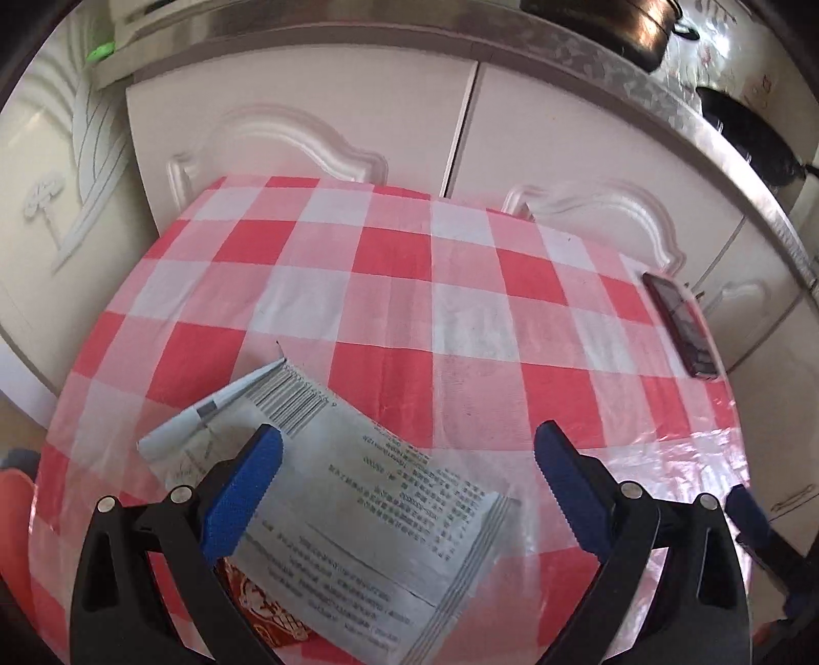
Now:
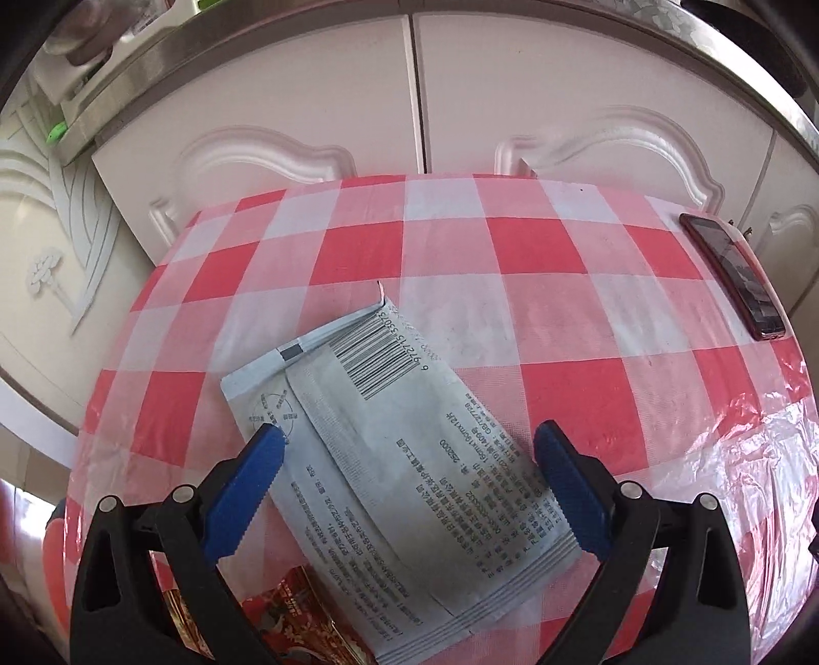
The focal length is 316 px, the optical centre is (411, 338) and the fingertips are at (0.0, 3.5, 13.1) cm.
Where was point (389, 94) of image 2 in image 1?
[438, 124]
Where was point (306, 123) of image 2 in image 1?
[357, 125]
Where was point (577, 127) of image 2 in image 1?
[579, 188]
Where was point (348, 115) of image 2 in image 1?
[397, 130]
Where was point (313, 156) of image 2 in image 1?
[352, 156]
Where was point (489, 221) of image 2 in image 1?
[498, 251]
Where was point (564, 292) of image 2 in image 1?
[551, 317]
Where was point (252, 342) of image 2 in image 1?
[298, 310]
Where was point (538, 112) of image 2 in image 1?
[552, 169]
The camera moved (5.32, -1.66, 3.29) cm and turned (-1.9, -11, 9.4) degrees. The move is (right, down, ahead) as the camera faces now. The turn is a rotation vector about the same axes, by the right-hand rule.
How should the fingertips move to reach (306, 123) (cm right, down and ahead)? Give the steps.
Match in image 1: (357, 125)
Lens distortion: too large to triangulate
Estimated depth ≈ 21.0 cm
Right of the camera ≈ -8.8 cm
Down from the camera ≈ -18.1 cm
Offset = (right, down, depth) - fingertips = (-8.8, -18.1, 21.0) - (0.0, 3.5, 13.1) = (-8.8, -21.6, 7.9) cm
Would closing now pinch that exact spot? no
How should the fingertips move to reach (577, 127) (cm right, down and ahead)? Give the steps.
Match in image 1: (579, 188)
Lens distortion: too large to triangulate
Estimated depth ≈ 19.3 cm
Right of the camera ≈ 13.9 cm
Down from the camera ≈ -17.7 cm
Offset = (right, down, depth) - fingertips = (13.9, -17.7, 19.3) - (0.0, 3.5, 13.1) = (13.9, -21.2, 6.2) cm
Would closing now pinch that exact spot? no
